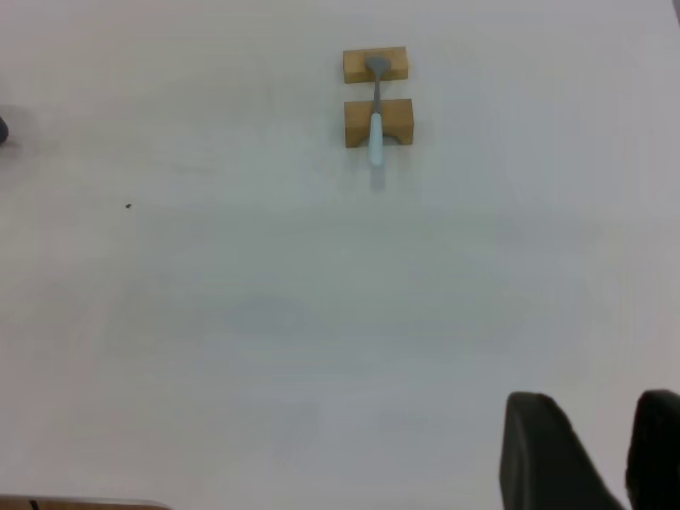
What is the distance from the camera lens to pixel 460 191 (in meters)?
0.563

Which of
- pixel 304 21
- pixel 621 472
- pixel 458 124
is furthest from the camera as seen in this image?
pixel 304 21

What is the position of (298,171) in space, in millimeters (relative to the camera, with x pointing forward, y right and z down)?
(576, -33, -80)

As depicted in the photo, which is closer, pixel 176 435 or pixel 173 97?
pixel 176 435

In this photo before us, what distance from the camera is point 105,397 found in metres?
0.480

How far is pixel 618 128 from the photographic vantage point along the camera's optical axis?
1.948 feet

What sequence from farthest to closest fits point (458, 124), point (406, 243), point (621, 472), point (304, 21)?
1. point (304, 21)
2. point (458, 124)
3. point (406, 243)
4. point (621, 472)

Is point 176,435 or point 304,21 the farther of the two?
point 304,21

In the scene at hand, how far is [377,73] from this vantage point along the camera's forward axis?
0.618 meters

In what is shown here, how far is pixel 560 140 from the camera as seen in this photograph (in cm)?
58.8

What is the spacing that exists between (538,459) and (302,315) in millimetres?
417

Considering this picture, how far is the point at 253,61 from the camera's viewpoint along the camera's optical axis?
2.107 feet

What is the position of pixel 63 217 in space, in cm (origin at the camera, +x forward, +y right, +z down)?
(55.7, -23.2, -3.7)

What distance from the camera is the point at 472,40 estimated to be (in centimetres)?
65.0

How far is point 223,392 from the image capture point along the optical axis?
48.0 cm

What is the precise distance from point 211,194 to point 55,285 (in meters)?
0.146

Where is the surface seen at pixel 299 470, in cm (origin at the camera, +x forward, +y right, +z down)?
(45.2, -2.5, 14.6)

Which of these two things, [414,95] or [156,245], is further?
[414,95]

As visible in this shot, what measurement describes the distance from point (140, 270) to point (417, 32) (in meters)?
0.363

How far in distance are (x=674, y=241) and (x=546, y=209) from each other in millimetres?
103

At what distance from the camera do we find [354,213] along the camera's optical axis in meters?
0.554

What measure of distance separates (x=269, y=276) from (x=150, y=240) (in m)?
0.107

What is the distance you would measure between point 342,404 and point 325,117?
27.4cm
